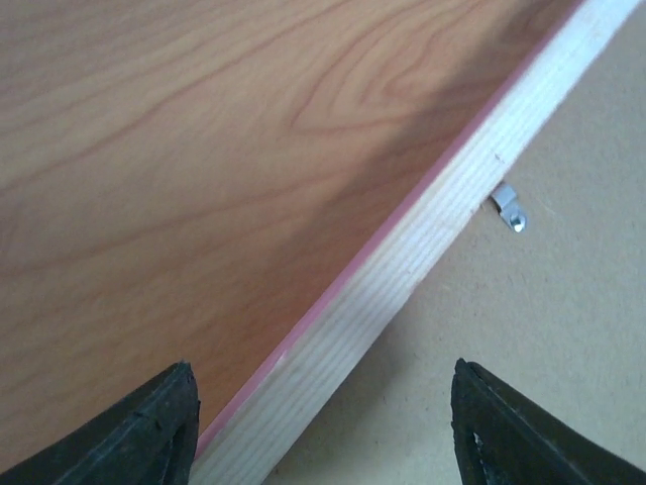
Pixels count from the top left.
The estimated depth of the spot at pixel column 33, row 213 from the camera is 10 cm.
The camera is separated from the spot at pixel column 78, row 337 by 10 cm.
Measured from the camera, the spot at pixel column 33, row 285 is 10 cm away.
